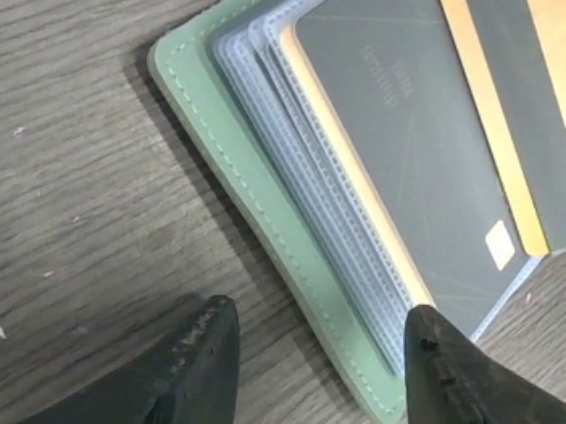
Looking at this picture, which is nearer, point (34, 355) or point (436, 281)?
point (34, 355)

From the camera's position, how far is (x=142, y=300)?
0.145 metres

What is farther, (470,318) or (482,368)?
(470,318)

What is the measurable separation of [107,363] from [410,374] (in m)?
0.061

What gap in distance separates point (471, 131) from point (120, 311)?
90 mm

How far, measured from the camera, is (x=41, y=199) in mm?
134

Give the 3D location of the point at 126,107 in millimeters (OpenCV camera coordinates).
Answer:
(-31, -21, 141)

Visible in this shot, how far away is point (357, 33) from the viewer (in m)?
0.145

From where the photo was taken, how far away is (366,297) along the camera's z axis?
15.7 cm

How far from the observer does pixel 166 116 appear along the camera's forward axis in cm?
14.5

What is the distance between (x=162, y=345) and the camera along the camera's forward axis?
117 mm

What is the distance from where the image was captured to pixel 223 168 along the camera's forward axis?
144mm

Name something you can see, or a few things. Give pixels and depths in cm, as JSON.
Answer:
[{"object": "holder", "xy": [284, 191], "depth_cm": 15.0}, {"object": "dark grey card", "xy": [405, 118], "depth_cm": 15.2}]

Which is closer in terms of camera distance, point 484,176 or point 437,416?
point 437,416

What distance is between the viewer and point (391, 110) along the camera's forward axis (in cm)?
15.0

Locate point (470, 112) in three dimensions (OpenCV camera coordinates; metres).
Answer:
(0.045, -0.024, 0.164)

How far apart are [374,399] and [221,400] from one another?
0.192 feet

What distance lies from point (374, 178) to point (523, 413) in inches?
2.88
